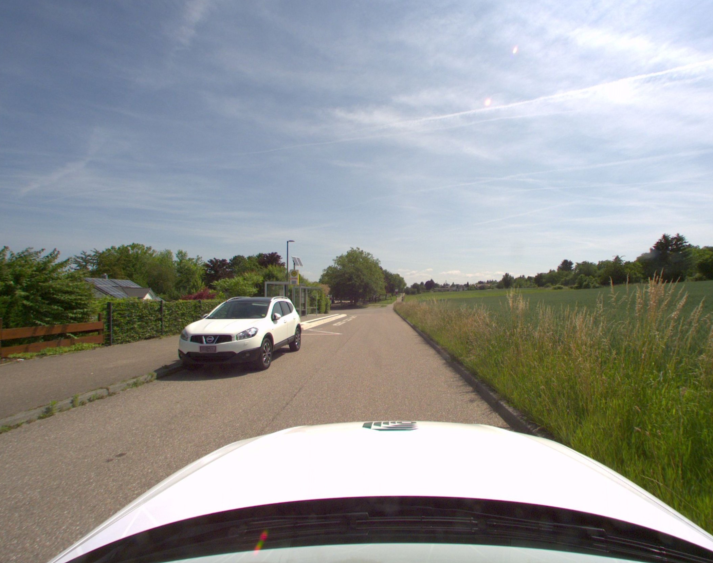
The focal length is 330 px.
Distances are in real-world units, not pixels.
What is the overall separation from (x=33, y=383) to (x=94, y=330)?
4.71m

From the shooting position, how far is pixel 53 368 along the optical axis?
7180 millimetres

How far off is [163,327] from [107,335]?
2289mm

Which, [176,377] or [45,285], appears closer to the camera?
[176,377]

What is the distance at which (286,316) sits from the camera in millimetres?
9332

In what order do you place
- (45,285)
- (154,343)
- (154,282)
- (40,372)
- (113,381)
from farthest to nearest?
(154,282) > (154,343) > (45,285) > (40,372) > (113,381)

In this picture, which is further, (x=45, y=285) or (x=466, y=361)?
(x=45, y=285)

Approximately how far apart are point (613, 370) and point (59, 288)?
1138 centimetres

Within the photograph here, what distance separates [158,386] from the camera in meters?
6.21

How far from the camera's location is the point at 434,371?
6628 mm

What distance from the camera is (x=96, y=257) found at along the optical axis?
66.9 metres

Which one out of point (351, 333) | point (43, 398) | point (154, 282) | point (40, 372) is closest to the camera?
point (43, 398)

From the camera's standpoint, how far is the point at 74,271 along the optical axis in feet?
32.5

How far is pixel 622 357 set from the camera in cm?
306

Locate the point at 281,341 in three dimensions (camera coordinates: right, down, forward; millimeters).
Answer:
(-1862, 1526, 8617)

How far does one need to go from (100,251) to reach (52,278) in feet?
264

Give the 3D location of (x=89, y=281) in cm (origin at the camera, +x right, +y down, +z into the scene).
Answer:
(-742, 2, 998)

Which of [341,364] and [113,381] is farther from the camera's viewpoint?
[341,364]

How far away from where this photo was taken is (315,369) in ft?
23.7

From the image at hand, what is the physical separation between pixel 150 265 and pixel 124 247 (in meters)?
5.80

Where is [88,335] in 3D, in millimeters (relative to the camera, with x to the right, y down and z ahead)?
(-7842, 1595, 10439)

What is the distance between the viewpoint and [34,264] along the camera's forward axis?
30.5 ft

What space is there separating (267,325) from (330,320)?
1912 centimetres
